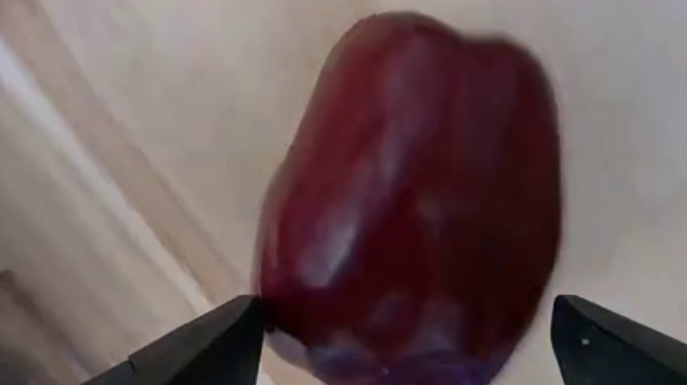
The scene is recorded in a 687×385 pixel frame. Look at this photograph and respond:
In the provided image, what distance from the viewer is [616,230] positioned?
0.539 feet

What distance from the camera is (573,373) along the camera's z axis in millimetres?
94

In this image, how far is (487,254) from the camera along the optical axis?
10.5cm

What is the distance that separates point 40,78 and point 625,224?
18.2cm

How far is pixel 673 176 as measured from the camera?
0.16 meters

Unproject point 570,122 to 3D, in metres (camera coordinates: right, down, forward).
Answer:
(0.069, -0.021, 0.155)

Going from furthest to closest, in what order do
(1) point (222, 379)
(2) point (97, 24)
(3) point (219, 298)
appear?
(3) point (219, 298) → (2) point (97, 24) → (1) point (222, 379)

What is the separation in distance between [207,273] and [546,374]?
0.12 meters

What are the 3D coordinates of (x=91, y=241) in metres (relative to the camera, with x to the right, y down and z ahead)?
(-0.077, 0.015, 0.158)

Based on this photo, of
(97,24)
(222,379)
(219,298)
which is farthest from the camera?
(219,298)

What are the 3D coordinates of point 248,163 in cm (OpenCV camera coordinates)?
(-2.8, -0.8, 15.5)

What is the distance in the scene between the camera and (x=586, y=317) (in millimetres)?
90

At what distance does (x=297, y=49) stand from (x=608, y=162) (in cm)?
10.1

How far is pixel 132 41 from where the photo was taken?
145 millimetres

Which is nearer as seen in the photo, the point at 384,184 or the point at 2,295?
the point at 384,184

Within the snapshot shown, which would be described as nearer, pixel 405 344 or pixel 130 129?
pixel 405 344

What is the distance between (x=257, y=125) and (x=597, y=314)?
4.05 inches

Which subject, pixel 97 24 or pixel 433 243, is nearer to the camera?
pixel 433 243

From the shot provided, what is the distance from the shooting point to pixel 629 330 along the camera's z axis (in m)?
0.08

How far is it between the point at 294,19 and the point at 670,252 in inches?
5.63

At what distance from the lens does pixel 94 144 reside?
5.97 inches

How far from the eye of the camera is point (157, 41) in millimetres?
145

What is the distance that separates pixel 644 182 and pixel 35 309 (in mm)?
198
